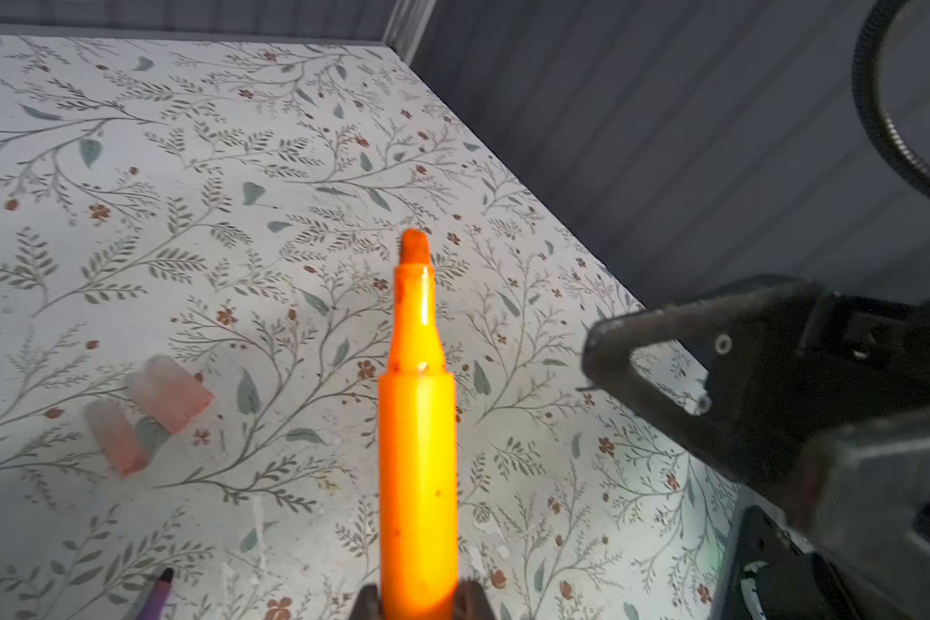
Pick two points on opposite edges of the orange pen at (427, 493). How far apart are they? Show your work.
Physical span: about 1.4 cm
Opposite edges: (380, 494), (456, 493)
Span in pixels = sqrt((456 - 380)^2 + (494 - 493)^2) = 76 px
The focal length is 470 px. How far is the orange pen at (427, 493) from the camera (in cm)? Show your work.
Depth = focal length * physical span / span in pixels = 470 * 1.4 / 76 = 8.7 cm
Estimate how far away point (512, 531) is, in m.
0.338
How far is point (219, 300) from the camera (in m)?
0.334
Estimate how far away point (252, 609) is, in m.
0.242
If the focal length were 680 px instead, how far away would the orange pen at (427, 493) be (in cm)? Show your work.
Depth = focal length * physical span / span in pixels = 680 * 1.4 / 76 = 12.5 cm
